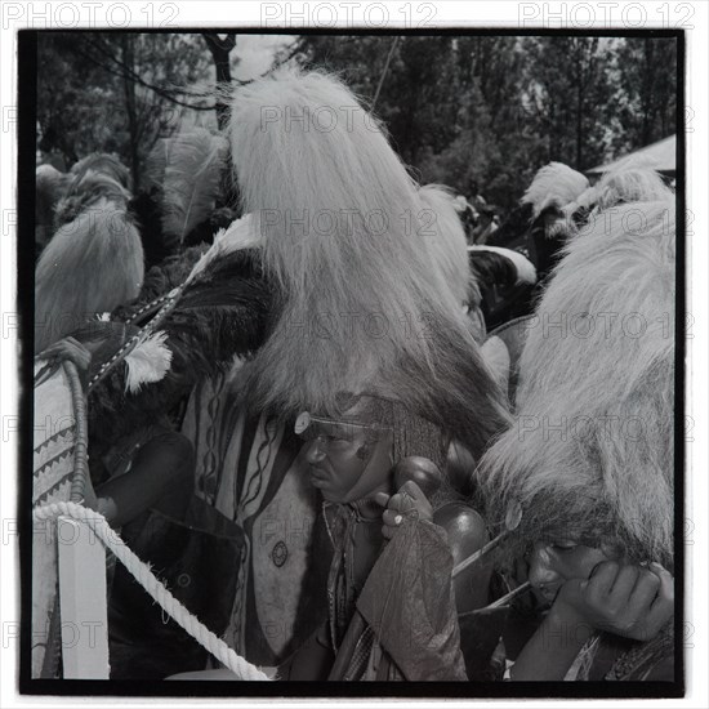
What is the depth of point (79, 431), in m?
2.17
